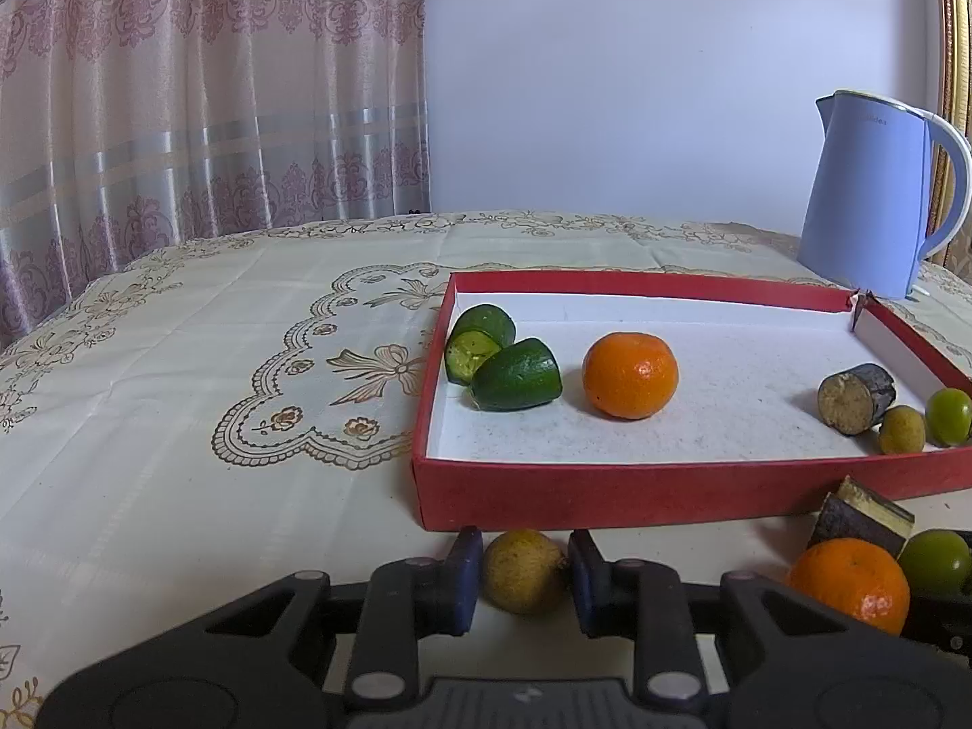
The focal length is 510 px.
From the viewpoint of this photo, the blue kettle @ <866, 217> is 425mm away.
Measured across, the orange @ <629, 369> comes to 45mm.
